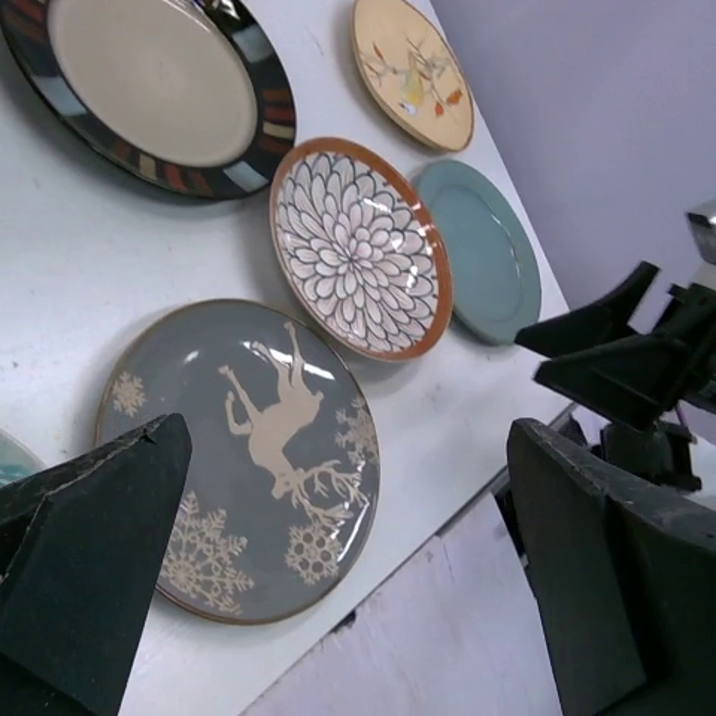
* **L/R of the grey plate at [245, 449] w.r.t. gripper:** left
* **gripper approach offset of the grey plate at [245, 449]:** 12.6 cm
